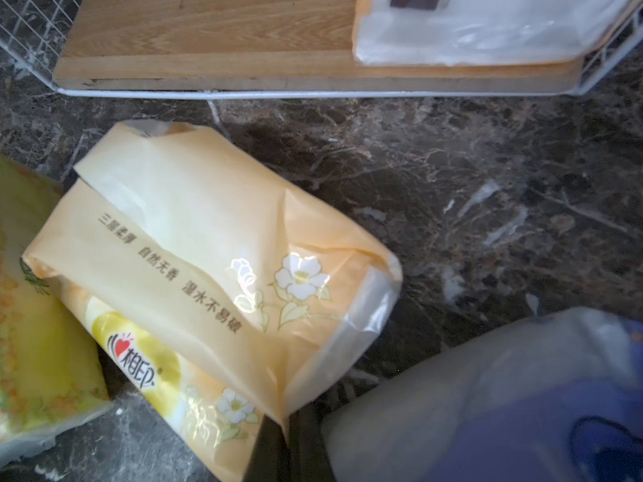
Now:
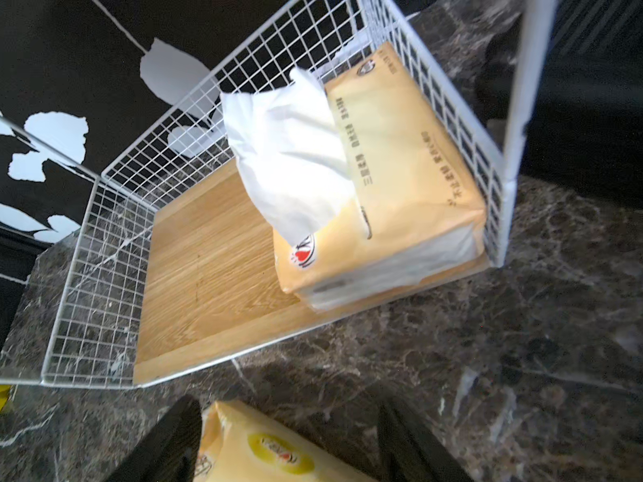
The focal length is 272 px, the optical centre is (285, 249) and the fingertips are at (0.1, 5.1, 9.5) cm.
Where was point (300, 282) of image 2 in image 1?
out of view
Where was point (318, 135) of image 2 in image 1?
out of view
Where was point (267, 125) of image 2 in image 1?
out of view
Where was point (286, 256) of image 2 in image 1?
out of view
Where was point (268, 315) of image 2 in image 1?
[285, 52]
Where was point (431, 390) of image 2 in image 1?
[444, 190]
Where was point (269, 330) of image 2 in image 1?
[280, 70]
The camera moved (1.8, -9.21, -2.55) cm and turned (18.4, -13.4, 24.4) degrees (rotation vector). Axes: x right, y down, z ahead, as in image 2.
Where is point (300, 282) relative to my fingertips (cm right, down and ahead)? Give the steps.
Match in image 1: out of view, so can't triangulate
Depth ≈ 13.5 cm
Right of the camera = (x - centre x) · depth / focal length = (300 - 285) · 13.5 / 272 = 0.7 cm
Down from the camera = (y - centre y) · depth / focal length = (282 - 249) · 13.5 / 272 = 1.6 cm
From the fingertips = (right, down, depth) - fingertips = (0.7, 1.6, 13.5) - (0.1, 5.1, 9.5) = (0.6, -3.5, 4.0) cm
Is that point where the fingertips would close? no
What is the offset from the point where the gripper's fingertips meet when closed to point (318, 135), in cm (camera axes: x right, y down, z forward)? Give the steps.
Match in image 1: out of view, so can't triangulate
Depth ≈ 14.7 cm
Right of the camera ≈ 1.8 cm
Down from the camera ≈ -5.7 cm
From the fingertips = (right, down, depth) - fingertips = (1.8, -5.7, 14.7) - (0.1, 5.1, 9.5) = (1.7, -10.8, 5.2) cm
Is that point where the fingertips would close? no
